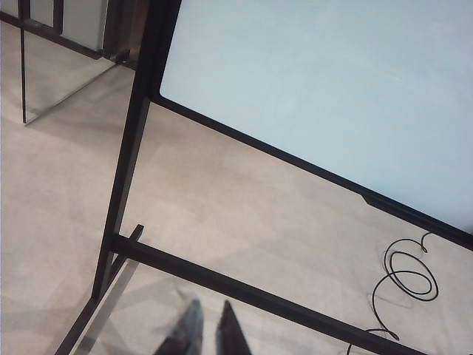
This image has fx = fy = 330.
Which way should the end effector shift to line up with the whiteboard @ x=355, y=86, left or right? right
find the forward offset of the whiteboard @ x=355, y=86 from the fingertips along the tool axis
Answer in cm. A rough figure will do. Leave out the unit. 42
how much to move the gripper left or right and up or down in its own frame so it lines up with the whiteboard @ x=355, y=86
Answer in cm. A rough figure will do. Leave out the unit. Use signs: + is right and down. [16, 4]
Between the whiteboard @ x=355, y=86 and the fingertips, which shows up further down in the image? the fingertips
